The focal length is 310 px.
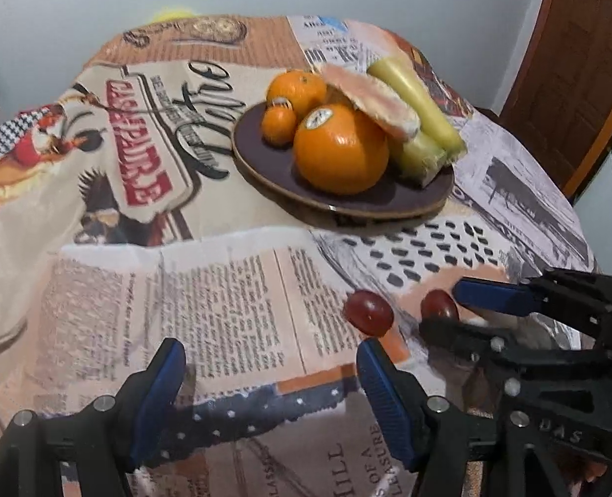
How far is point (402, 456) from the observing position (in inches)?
2.58

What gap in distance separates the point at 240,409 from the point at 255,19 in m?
0.633

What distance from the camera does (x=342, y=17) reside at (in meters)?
1.092

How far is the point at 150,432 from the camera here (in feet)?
0.218

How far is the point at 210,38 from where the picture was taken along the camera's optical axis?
1.280 ft

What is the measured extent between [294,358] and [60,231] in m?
0.179

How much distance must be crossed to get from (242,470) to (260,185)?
0.585 ft

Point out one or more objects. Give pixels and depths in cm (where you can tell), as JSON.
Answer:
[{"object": "dark plate", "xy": [267, 163], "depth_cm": 21.7}, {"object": "wooden door", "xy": [579, 69]}]

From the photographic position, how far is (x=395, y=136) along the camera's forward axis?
165mm

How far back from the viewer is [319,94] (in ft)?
0.808

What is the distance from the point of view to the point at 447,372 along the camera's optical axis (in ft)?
0.481

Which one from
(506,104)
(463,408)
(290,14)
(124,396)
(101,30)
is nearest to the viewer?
(124,396)

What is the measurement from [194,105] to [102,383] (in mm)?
301

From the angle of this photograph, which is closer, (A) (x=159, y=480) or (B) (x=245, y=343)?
(A) (x=159, y=480)

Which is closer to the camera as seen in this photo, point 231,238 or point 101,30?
point 231,238

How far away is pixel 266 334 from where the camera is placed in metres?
0.150

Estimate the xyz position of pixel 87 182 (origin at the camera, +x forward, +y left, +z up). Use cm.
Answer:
(18.9, 16.9, 5.5)

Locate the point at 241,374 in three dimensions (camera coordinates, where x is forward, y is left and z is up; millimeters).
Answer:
(135, 30, -61)
